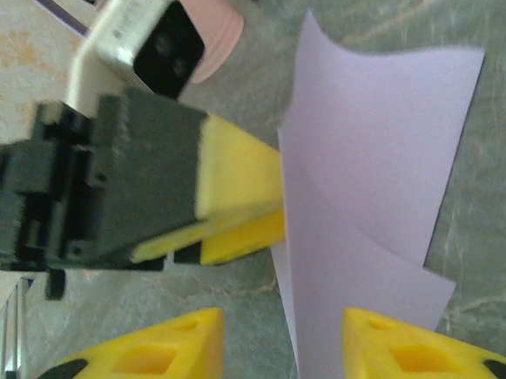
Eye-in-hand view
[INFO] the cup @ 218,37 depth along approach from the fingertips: 12.0 in
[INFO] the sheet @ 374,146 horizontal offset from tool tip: 1.8 in right
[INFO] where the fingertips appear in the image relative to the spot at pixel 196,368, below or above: above
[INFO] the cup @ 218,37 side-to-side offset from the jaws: 2.5 in left
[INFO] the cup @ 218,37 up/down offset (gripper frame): 2.6 in up
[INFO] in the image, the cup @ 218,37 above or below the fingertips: above
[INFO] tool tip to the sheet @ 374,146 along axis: 3.8 in
